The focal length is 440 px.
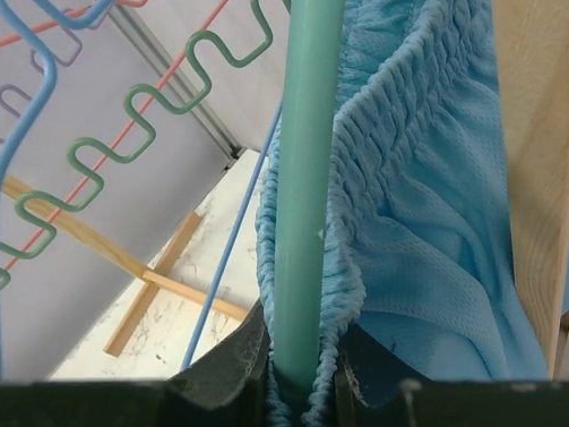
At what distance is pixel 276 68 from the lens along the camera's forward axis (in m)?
0.57

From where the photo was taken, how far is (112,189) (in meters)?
0.79

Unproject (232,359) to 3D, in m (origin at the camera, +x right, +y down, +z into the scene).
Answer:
(-0.010, 0.029, 0.087)

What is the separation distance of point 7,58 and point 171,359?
0.48 metres

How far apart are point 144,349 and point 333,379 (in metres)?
0.68

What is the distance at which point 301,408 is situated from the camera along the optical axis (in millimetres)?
89

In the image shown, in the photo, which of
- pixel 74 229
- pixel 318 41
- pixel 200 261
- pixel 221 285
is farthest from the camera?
pixel 200 261

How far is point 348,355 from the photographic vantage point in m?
0.09

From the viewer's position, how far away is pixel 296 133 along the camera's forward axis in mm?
87

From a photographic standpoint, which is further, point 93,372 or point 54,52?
point 93,372

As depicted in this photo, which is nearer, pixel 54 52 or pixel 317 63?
pixel 317 63

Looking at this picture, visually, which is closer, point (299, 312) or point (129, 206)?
point (299, 312)

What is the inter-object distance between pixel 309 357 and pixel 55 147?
73.1 cm

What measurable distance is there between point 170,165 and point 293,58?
79.7cm

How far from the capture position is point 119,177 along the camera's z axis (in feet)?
2.60

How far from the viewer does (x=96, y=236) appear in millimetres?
655

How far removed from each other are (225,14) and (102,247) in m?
0.37

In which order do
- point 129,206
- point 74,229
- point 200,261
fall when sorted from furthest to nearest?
1. point 129,206
2. point 200,261
3. point 74,229

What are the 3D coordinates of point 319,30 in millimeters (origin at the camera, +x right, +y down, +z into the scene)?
(7, -35, 86)

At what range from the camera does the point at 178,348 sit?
66.3cm

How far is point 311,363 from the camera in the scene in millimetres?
89

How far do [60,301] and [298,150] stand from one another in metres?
0.84

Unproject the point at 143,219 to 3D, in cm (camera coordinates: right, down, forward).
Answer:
(-26.7, 1.2, 85.2)
